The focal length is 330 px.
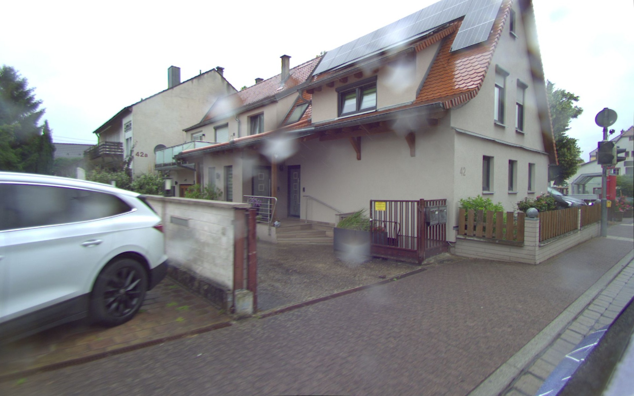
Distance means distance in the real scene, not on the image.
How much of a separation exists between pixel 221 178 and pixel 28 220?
985 cm

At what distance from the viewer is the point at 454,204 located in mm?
7708

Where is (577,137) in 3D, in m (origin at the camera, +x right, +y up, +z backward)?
(16.38, 3.41, -20.33)

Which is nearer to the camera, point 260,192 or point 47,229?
point 47,229

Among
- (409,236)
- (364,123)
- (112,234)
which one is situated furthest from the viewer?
(364,123)

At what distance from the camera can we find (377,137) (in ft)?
30.4

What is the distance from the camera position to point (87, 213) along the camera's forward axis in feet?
11.3

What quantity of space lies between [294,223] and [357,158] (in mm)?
2995

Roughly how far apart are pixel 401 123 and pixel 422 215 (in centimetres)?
245

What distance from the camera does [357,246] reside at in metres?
8.28

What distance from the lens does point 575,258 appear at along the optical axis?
709 cm

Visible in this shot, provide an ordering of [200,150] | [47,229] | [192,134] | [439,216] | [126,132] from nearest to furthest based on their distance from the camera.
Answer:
[47,229] → [439,216] → [200,150] → [192,134] → [126,132]

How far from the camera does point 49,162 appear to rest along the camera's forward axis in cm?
3890

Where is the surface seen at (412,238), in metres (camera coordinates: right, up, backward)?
(2.60, -1.10, -8.55)

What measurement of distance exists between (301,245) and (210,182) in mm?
5850

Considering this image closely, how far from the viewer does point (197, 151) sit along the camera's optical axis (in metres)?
13.6

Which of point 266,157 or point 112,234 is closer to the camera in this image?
point 112,234

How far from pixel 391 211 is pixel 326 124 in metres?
3.36

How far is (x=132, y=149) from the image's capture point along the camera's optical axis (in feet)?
72.2

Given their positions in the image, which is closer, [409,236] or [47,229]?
[47,229]

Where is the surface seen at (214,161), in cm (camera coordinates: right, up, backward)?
(-392, 125, -1307)

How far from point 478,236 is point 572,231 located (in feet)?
9.56

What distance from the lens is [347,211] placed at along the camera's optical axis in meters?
10.2
